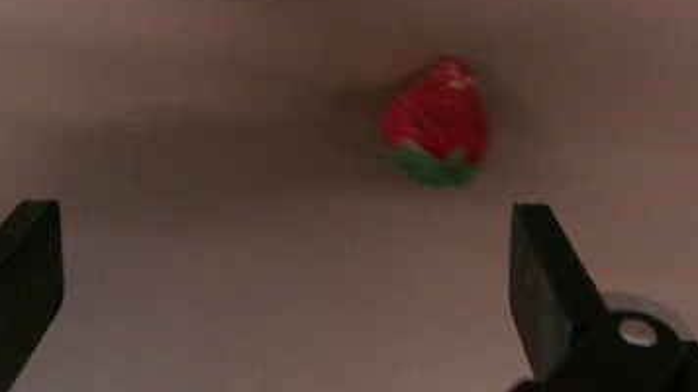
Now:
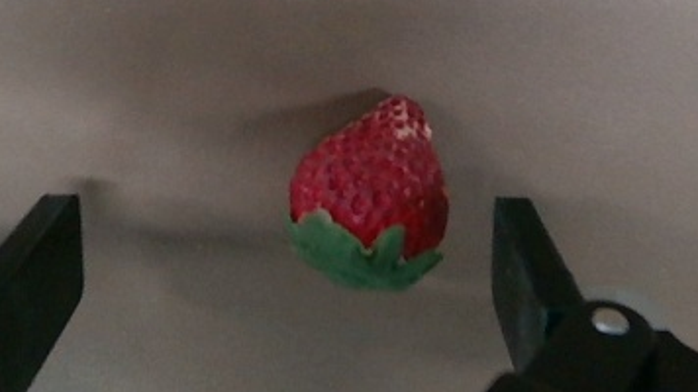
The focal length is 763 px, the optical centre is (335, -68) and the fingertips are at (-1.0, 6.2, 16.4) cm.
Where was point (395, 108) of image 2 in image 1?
[445, 66]
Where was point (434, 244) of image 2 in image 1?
[483, 154]
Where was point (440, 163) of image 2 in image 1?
[486, 99]
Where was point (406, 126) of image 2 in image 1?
[456, 79]
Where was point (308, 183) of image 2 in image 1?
[396, 122]
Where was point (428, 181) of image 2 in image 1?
[475, 114]
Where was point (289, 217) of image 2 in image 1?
[381, 140]
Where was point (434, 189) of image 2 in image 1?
[480, 119]
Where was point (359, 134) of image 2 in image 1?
[425, 86]
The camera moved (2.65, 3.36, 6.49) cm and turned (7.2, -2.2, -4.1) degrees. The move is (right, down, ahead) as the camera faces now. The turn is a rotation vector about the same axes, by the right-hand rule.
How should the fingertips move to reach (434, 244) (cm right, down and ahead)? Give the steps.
Match in image 1: (483, 154)
Lens distortion: small
With the camera's turn undone = (483, 154) rotated by (-7.2, 2.2, 4.1) degrees = (501, 277)
Disparity in x = 501 - 434 = 67 px
Pixels from centre = 501 - 335 = 166 px
Depth = (focal length * move right - pixels from centre * move ahead) / disparity = (763 * 2.65 - 166 * 6.49) / 67 = (2021.95 - 1077.34) / 67 = 944.61 / 67 = 14.1 cm
Right of the camera = (x - centre x) * depth / focal length = (434 - 335) * 14.1 / 763 = 1.8 cm
Down from the camera = (y - centre y) * depth / focal length = (244 - (-68)) * 14.1 / 763 = 5.8 cm
From the fingertips = (right, down, depth) - fingertips = (1.8, 5.8, 14.1) - (-1.0, 6.2, 16.4) = (2.8, -0.4, -2.3) cm
Would closing now pinch that exact spot? maybe
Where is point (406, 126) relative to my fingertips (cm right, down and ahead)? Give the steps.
Match in image 1: (456, 79)
Lens distortion: small
With the camera's turn undone = (456, 79) rotated by (-7.2, 2.2, 4.1) degrees = (476, 193)
Disparity in x = 476 - 406 = 70 px
Pixels from centre = 476 - 335 = 141 px
Depth = (focal length * move right - pixels from centre * move ahead) / disparity = (763 * 2.65 - 141 * 6.49) / 70 = (2021.95 - 915.09) / 70 = 1106.86 / 70 = 15.8 cm
Right of the camera = (x - centre x) * depth / focal length = (406 - 335) * 15.8 / 763 = 1.5 cm
Down from the camera = (y - centre y) * depth / focal length = (126 - (-68)) * 15.8 / 763 = 4.0 cm
From the fingertips = (right, down, depth) - fingertips = (1.5, 4.0, 15.8) - (-1.0, 6.2, 16.4) = (2.5, -2.2, -0.6) cm
Would closing now pinch that exact spot? no
